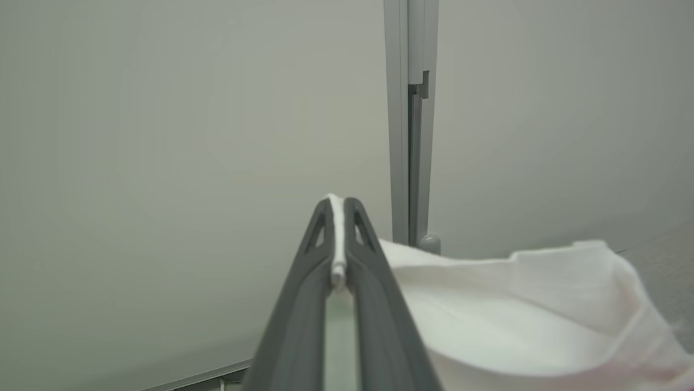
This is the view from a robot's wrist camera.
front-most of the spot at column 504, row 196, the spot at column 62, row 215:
The spot at column 62, row 215
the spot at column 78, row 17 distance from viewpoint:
25.1 cm
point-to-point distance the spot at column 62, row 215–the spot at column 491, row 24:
55.4 cm
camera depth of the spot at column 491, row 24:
34.4 cm
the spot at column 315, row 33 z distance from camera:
30.6 cm
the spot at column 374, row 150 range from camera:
38.4 cm
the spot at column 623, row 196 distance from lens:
54.8 cm
